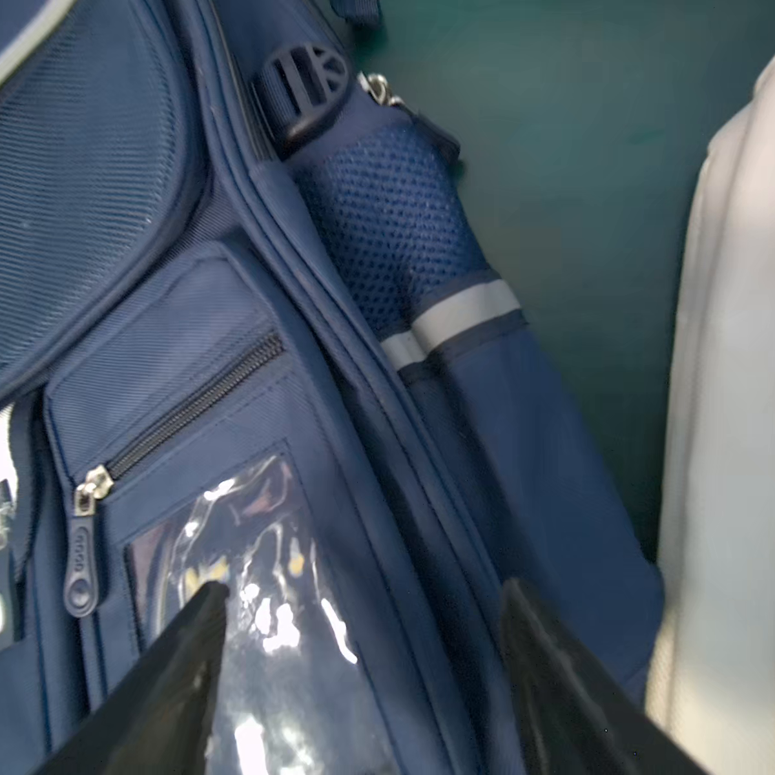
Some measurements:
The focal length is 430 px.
Q1. Consider two statements: the zipper teeth seen at <266, 351> is to the right of the main zipper seen at <81, 593>, and the zipper teeth seen at <266, 351> is to the left of the main zipper seen at <81, 593>. Which statement fails, the first claim or the second claim?
A1. the second claim

Q2. If the arm picks up the zipper teeth seen at <266, 351> and sets it down on the main zipper seen at <81, 593>, is its sideways motion in the image rightward?
A2. no

Q3. Discarding the one that sits lower in the picture, which of the zipper teeth seen at <266, 351> or the main zipper seen at <81, 593> is kept?
A3. the zipper teeth

